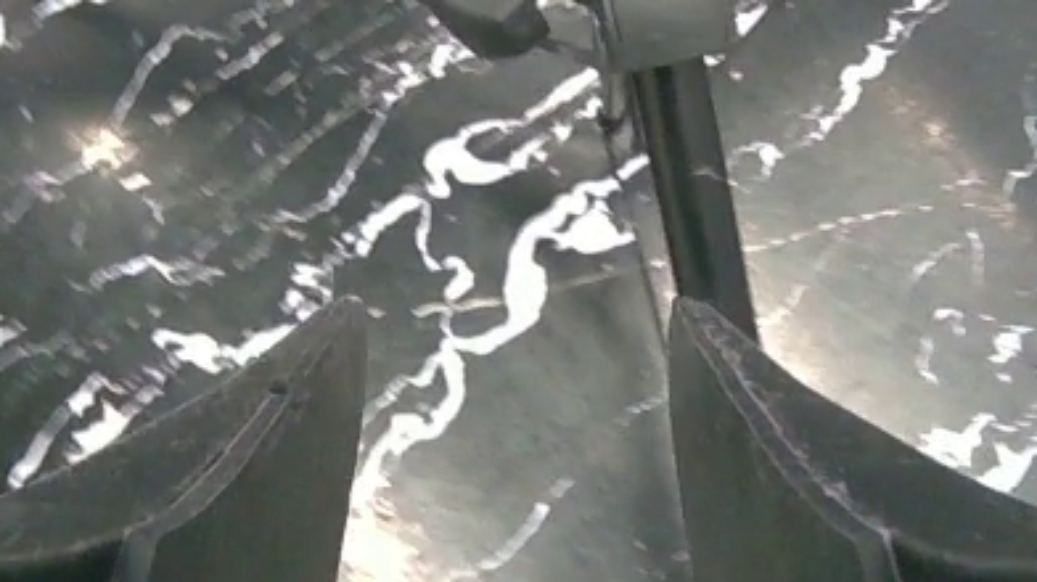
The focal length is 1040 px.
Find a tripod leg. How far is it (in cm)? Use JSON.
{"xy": [673, 99], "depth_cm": 17.3}
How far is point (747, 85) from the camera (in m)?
0.332
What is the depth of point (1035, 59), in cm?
32.4
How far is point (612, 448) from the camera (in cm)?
30.6
